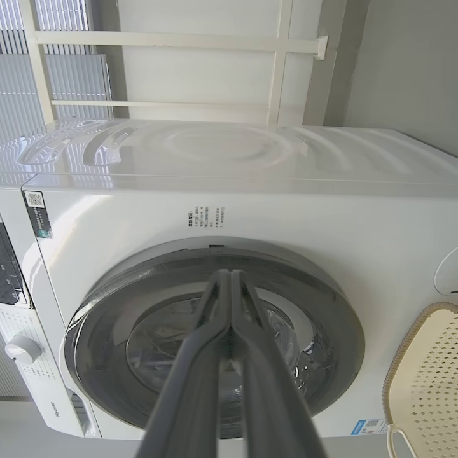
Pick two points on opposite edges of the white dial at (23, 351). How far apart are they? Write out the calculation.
True span ≈ 5.1 cm
Endpoints: (11, 339), (33, 361)
Apparent span = √((33 − 11)² + (361 − 339)²) = 31 px
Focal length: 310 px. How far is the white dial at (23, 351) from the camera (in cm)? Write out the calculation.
Distance = focal length × true span / apparent span = 310 × 5.1 / 31 = 51.0 cm
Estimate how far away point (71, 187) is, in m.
0.372
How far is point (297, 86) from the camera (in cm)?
107.4
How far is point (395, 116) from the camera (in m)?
0.740
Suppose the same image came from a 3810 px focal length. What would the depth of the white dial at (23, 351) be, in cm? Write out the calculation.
Distance = focal length × true span / apparent span = 3810 × 5.1 / 31 = 626.8 cm
